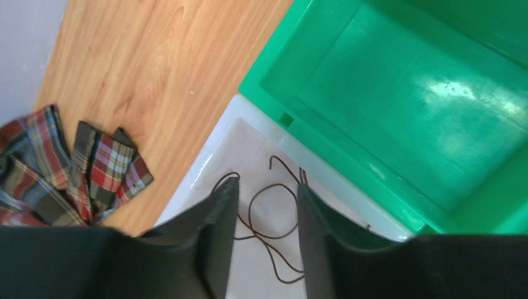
Input: Which side should I shove the plaid cloth at (61, 190) from, left or right, so it slides out of the frame across the more distant side edge?
Output: left
Input: Suppose two copies of the plaid cloth at (61, 190) slid sideways at the same speed in opposite directions. Which way, right or left, is the one that exits the photo first going?
Output: left
